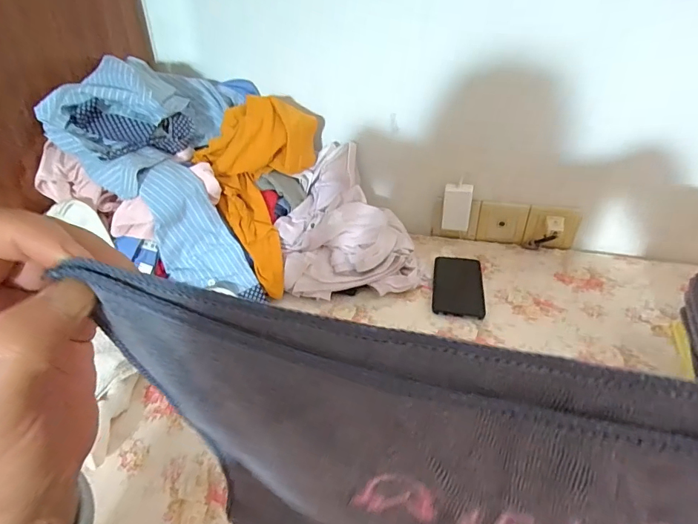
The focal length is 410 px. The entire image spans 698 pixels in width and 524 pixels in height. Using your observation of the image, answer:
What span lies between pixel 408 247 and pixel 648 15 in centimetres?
47.8

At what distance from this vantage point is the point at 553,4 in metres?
0.669

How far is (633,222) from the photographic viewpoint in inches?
30.66

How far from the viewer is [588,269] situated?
0.768 meters

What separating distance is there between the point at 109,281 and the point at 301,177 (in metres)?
0.690

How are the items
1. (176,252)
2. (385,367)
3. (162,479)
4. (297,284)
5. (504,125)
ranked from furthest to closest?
(504,125) > (297,284) > (176,252) > (162,479) > (385,367)

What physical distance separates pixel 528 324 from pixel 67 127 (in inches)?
29.63

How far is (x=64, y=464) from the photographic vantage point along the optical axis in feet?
0.558

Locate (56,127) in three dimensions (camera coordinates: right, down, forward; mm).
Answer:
(-448, -206, 590)

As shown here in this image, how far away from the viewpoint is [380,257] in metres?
0.712

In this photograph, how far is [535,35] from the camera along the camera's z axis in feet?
2.285

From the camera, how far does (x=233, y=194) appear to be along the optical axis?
671 mm

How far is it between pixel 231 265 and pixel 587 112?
2.117 feet

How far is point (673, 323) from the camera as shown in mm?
641

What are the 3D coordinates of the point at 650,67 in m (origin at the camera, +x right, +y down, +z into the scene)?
(0.449, -0.294, 0.673)

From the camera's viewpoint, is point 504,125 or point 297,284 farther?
point 504,125

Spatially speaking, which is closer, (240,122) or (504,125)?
(240,122)

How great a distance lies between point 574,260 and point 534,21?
0.409m

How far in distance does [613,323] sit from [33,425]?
0.718 metres

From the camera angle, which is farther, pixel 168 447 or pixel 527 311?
pixel 527 311

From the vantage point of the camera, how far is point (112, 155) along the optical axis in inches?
22.96

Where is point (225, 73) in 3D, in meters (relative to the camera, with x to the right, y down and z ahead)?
(-0.262, -0.395, 0.847)

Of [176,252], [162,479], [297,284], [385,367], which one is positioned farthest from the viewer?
[297,284]
